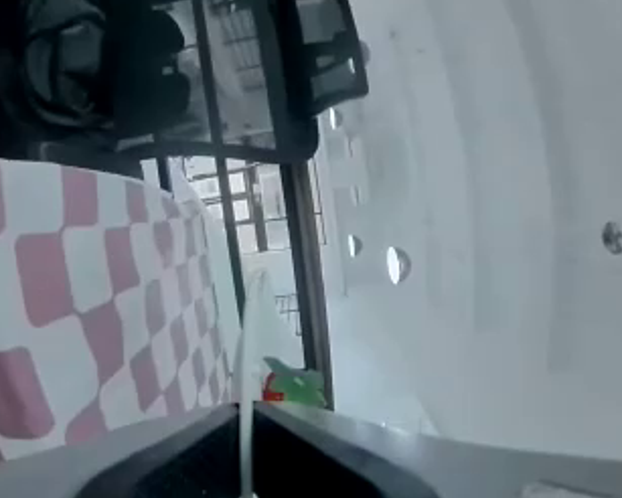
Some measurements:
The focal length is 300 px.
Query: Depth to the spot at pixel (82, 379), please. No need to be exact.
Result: Its depth is about 26 centimetres.
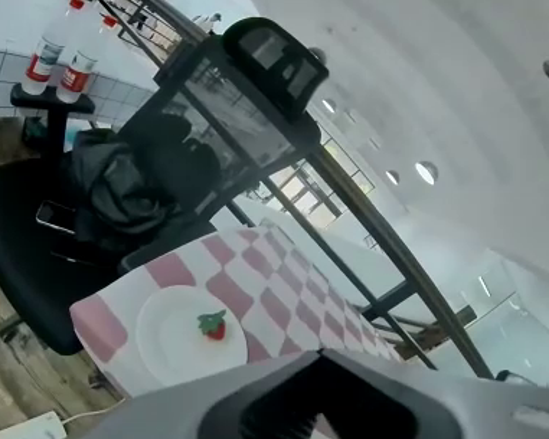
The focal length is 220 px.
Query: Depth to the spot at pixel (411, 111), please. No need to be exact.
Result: Its depth is about 398 centimetres.
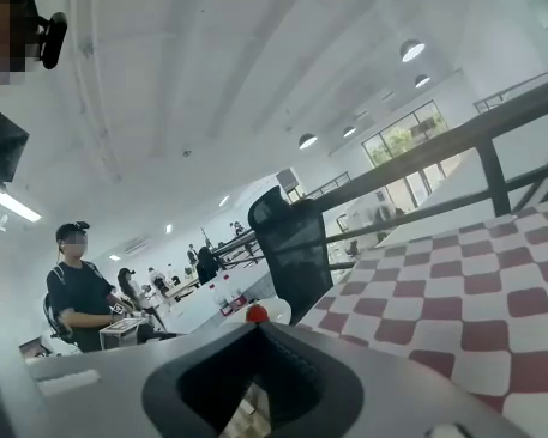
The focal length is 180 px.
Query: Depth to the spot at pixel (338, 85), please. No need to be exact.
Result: Its depth is about 443 centimetres.
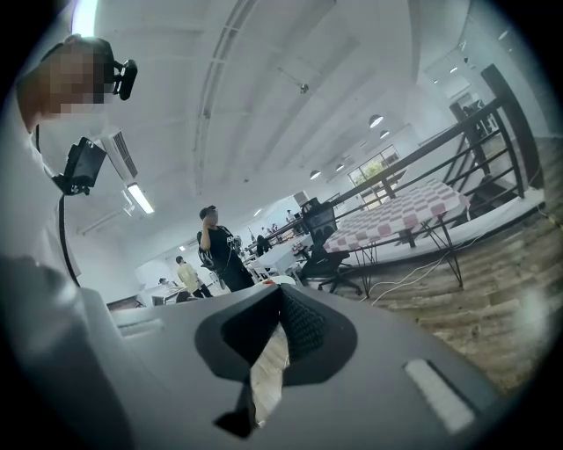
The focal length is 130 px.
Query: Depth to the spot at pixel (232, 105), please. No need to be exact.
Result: Its depth is about 230 centimetres.
